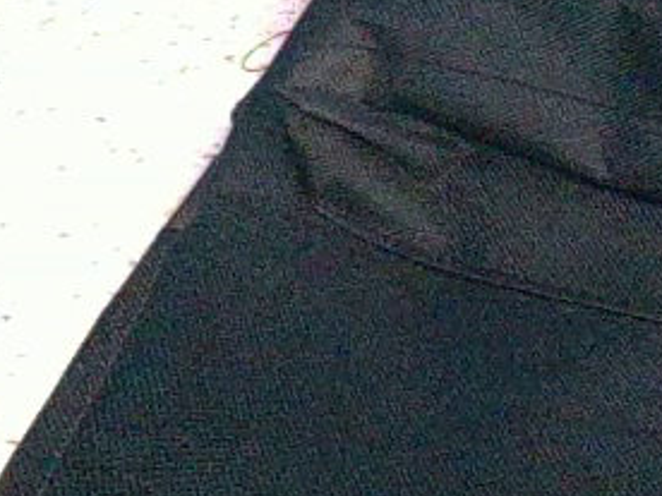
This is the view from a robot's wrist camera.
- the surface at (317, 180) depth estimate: 21.7 cm
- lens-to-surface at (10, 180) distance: 25.9 cm
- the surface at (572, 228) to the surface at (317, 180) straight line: 5.9 cm
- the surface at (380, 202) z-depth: 21.3 cm
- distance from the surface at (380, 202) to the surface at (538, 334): 4.8 cm
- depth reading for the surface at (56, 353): 21.5 cm
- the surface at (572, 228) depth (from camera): 20.1 cm
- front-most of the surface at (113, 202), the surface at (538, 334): the surface at (538, 334)
